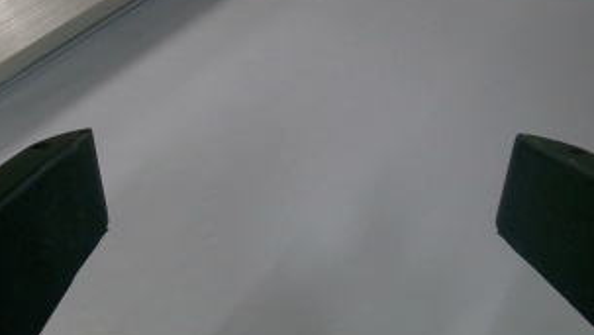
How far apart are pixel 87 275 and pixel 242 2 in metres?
0.171

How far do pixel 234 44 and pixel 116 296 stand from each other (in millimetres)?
140

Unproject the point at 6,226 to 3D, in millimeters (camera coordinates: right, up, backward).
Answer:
(-46, -9, -64)

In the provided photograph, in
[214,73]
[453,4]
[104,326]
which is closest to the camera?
[104,326]

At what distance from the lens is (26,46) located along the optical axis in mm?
210

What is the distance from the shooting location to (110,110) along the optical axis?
0.201m

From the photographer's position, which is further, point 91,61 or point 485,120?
point 91,61

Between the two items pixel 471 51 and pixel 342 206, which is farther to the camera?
pixel 471 51

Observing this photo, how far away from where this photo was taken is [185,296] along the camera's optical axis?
0.149m

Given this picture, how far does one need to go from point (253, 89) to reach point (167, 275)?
9.7cm

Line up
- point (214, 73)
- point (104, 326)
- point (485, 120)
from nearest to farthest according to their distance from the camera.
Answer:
1. point (104, 326)
2. point (485, 120)
3. point (214, 73)

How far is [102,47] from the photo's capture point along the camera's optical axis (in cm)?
22.7

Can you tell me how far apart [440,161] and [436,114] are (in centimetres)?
2.6

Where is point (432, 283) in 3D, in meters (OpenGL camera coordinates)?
(0.046, -0.040, -0.150)

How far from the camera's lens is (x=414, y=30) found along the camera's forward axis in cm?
22.7

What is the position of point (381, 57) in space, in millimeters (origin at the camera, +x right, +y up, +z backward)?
(42, 55, -216)

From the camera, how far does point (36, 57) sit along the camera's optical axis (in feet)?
0.702

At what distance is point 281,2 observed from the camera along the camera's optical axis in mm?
245

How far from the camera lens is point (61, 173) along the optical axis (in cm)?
7.9

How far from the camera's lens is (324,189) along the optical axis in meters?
0.173

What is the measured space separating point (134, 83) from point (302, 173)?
10.2cm

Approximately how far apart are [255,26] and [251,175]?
0.099 meters

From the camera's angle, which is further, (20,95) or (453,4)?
(453,4)
